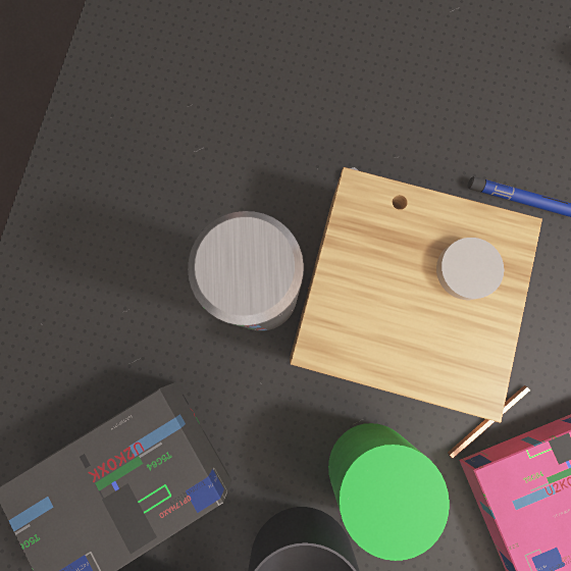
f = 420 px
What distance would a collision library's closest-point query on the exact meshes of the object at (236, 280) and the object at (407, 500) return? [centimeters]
~9.1 centimetres
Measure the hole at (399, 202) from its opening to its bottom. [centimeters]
~1.4 centimetres
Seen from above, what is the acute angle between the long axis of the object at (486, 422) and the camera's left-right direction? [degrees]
~39 degrees
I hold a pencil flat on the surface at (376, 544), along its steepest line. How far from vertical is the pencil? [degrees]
~90 degrees
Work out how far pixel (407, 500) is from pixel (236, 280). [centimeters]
~16.5 centimetres
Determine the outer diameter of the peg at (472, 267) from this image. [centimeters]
~3.7 centimetres
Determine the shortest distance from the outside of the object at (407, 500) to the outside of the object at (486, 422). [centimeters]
~2.4 centimetres
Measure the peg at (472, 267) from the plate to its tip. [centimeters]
~0.9 centimetres
